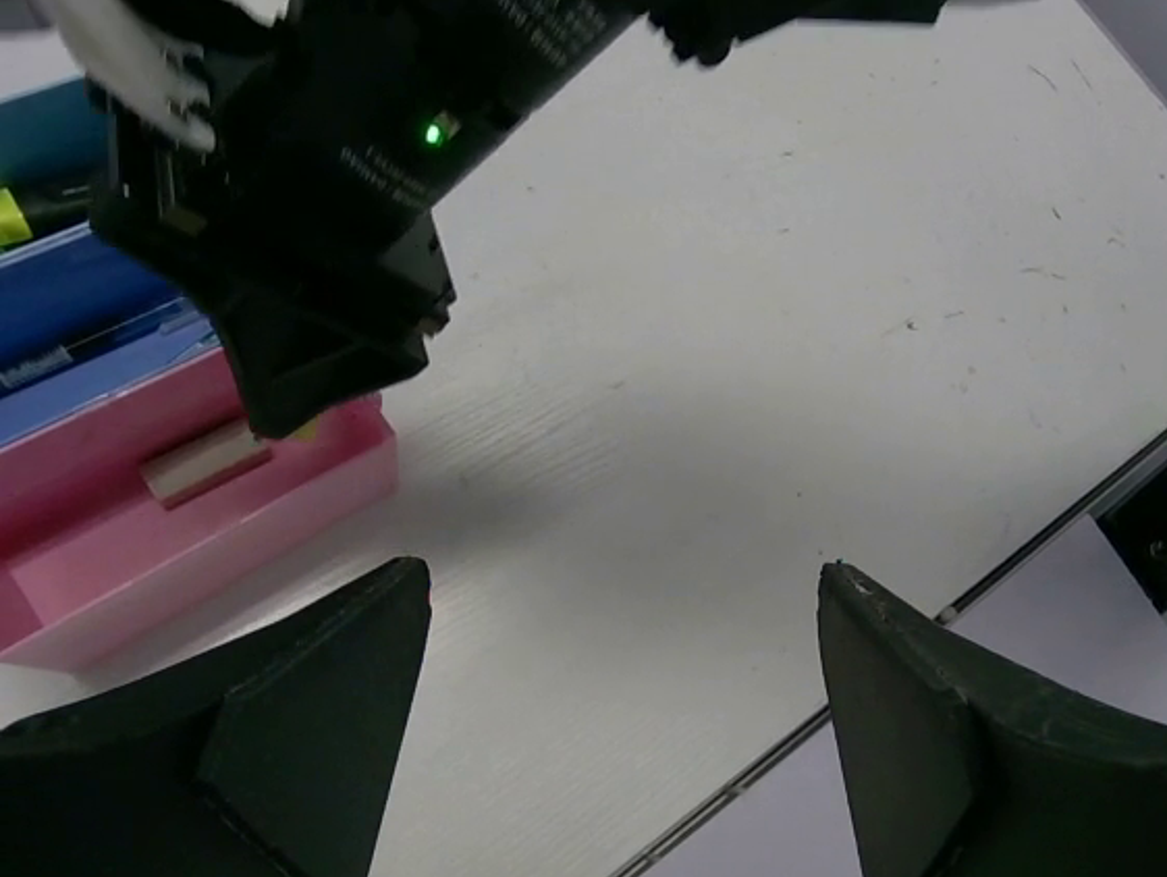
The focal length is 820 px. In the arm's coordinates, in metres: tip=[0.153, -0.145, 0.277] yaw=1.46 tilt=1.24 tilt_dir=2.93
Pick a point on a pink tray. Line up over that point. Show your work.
Pink tray: at (98, 564)
Going straight down, the gripper lands at: (490, 702)
Error right in the image ≈ -0.181 m
Error up in the image ≈ 0.056 m
Image right, in the arm's axes = (cos(yaw), sin(yaw)) = (cos(1.46), sin(1.46)) = (0.111, 0.994)
Image up, in the arm's axes = (-sin(yaw), cos(yaw)) = (-0.994, 0.111)
Move = error right × image right + error up × image up = -0.181 × (0.111, 0.994) + 0.056 × (-0.994, 0.111) = (-0.076, -0.174) m
New position = tip + move = (0.153, -0.145) + (-0.076, -0.174) = (0.077, -0.319) m
Distance to move = √((-0.076)² + (-0.174)²) = 0.190 m
Lined up to begin with (within 0.02 m)? 0.190 ≥ 0.02, so no
